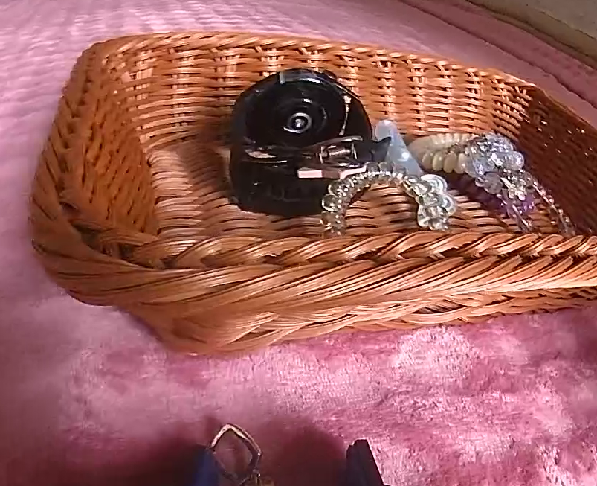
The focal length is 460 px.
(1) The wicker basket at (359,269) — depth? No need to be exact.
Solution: 92 mm
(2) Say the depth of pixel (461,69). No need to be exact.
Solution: 276 mm
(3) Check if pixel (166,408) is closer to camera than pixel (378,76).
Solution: yes
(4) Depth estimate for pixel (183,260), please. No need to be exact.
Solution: 84 mm
